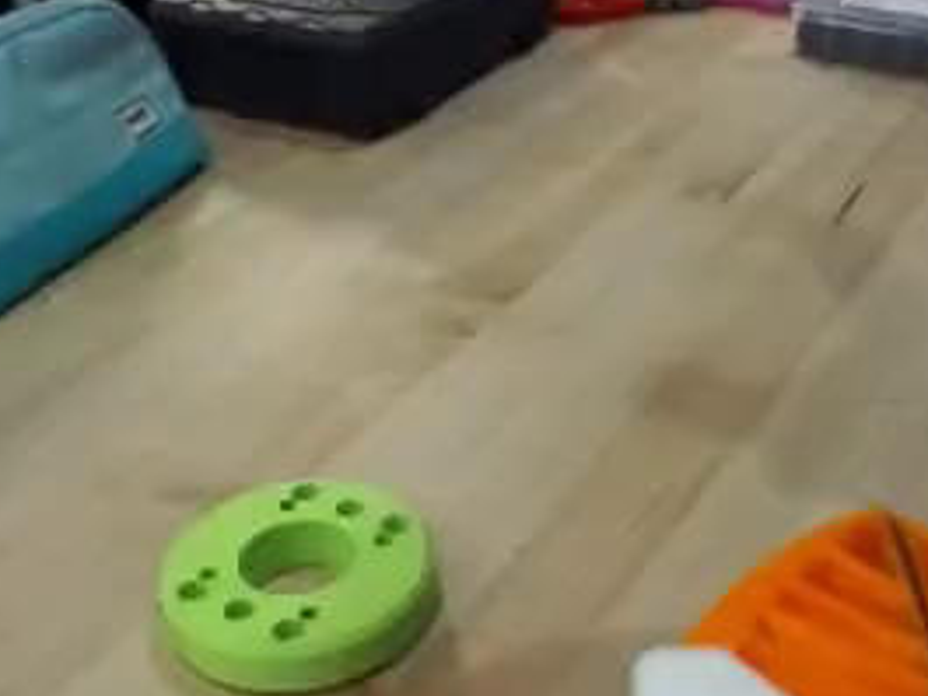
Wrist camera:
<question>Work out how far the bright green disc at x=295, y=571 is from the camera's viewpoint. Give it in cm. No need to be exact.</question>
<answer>44cm from the camera.</answer>
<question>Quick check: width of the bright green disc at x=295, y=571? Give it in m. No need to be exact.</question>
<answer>0.09m, roughly.</answer>
